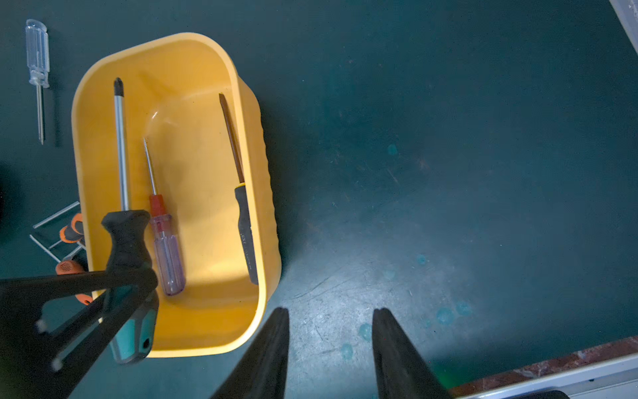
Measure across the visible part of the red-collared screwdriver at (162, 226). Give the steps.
Real size ≈ 15.1 cm
Opposite edges: (150, 157), (175, 294)
Size in pixels = √((175 − 150)² + (294 − 157)²) = 139 px
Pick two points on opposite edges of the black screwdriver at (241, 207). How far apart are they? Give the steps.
Real size ≈ 18.7 cm
Opposite edges: (226, 101), (253, 283)
Size in pixels = √((253 − 226)² + (283 − 101)²) = 184 px
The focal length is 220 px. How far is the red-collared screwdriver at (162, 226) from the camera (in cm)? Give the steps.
Depth = focal length × real size ÷ size in pixels = 220 × 15.1 ÷ 139 = 23.9 cm
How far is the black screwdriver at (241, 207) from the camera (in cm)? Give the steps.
Depth = focal length × real size ÷ size in pixels = 220 × 18.7 ÷ 184 = 22.4 cm
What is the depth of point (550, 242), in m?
0.206
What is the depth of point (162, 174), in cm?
26.3
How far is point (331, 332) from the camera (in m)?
0.235
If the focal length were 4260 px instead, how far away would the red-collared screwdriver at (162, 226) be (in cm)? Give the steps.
Depth = focal length × real size ÷ size in pixels = 4260 × 15.1 ÷ 139 = 462.8 cm
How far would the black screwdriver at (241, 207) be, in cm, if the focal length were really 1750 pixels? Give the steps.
Depth = focal length × real size ÷ size in pixels = 1750 × 18.7 ÷ 184 = 177.9 cm
